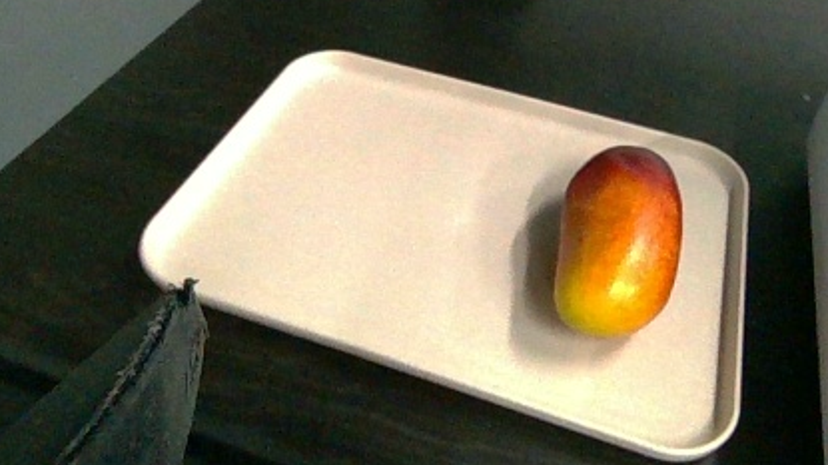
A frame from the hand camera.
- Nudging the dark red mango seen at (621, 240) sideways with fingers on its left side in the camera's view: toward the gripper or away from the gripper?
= away from the gripper
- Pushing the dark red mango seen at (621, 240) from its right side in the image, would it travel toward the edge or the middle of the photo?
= the middle
